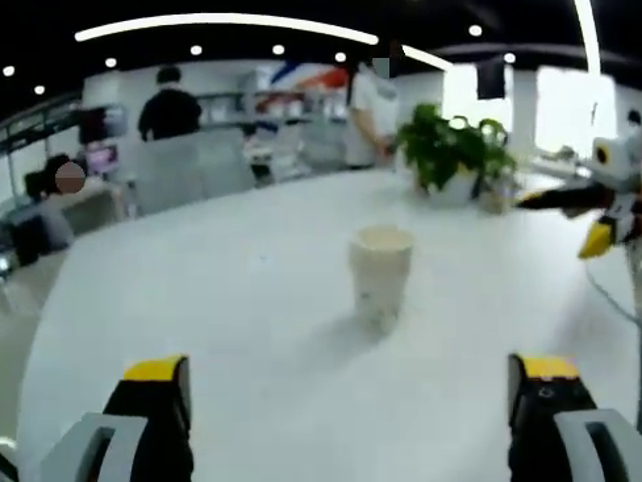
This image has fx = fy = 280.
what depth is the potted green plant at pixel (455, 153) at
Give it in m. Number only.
0.671
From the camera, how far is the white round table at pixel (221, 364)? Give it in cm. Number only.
27.4
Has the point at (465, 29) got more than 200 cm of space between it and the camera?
Yes.
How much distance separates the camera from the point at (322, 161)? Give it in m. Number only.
2.477
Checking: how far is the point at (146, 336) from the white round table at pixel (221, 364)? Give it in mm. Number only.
129
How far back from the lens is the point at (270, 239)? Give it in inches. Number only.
23.7
